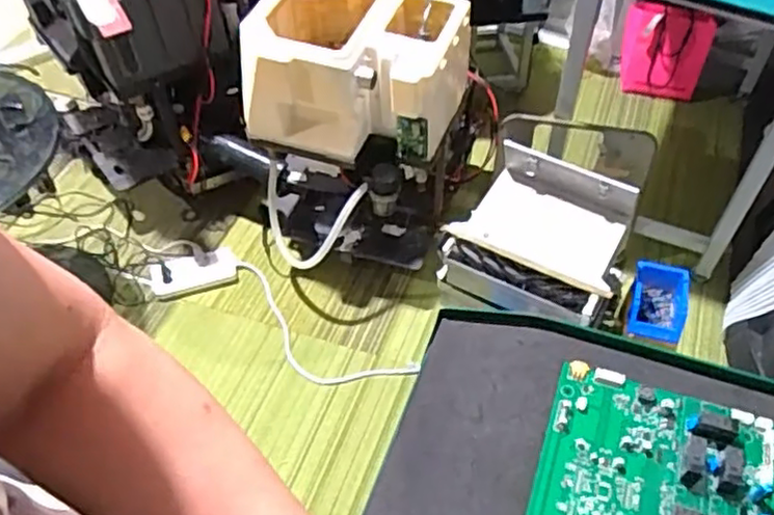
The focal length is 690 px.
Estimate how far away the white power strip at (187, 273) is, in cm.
166.6
